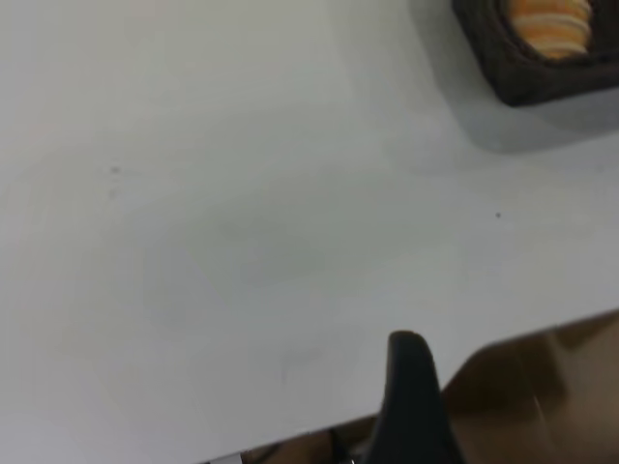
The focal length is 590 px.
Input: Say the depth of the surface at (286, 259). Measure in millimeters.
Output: 442 millimeters
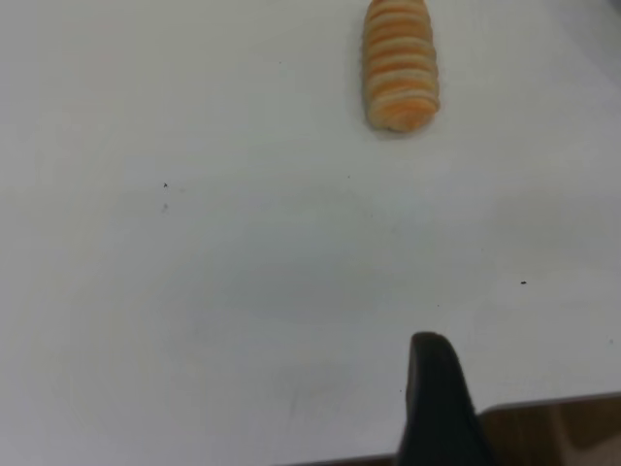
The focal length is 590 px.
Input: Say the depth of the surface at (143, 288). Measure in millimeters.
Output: 457 millimeters
